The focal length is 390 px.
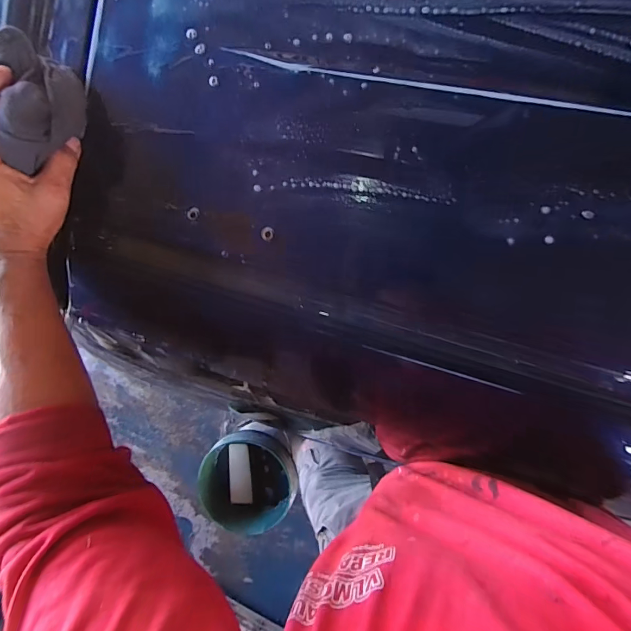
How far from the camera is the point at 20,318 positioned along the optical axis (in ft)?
1.114

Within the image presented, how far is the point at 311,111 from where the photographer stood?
0.337 meters

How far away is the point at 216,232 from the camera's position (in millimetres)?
366

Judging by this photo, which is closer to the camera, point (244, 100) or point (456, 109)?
point (456, 109)

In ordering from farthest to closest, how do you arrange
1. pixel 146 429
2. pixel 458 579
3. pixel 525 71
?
pixel 146 429 → pixel 525 71 → pixel 458 579

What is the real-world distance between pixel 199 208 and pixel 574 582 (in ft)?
1.300

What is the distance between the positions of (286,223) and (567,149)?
23.3 centimetres

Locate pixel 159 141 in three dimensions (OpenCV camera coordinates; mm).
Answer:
(-151, -169, 375)

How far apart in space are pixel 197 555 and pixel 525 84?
282.8 centimetres

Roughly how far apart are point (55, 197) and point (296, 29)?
0.878 feet

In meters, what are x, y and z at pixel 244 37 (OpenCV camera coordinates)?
(-0.064, -0.249, 0.347)

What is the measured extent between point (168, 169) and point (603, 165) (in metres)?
0.375

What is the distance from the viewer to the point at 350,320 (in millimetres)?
366

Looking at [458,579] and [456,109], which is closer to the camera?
[458,579]

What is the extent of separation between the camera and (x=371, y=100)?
0.327 metres

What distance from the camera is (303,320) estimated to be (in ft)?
1.219

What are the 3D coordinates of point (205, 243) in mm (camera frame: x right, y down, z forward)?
(-105, -70, 371)

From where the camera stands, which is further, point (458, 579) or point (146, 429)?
point (146, 429)

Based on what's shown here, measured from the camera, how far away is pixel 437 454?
1.504 ft

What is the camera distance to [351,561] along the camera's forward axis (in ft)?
0.967

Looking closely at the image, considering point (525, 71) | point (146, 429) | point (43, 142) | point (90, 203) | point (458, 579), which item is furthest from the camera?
point (146, 429)

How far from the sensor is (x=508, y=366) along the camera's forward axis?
34.5 cm

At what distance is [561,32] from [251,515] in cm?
141.5
